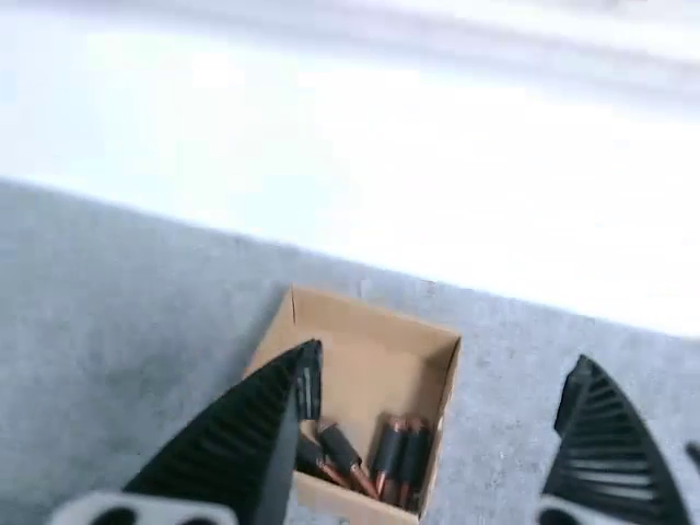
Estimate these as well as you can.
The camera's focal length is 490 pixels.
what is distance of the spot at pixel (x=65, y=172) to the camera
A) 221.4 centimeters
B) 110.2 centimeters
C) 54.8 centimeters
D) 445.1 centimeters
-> C
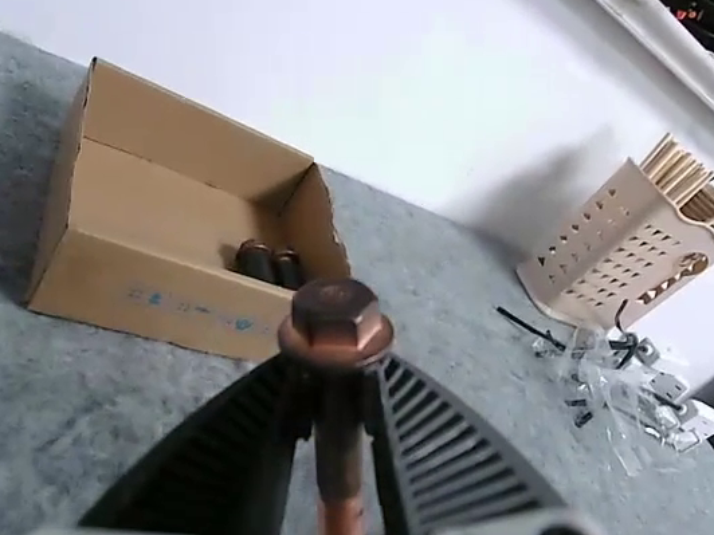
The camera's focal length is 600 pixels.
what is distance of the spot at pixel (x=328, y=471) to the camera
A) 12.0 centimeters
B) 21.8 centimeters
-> A
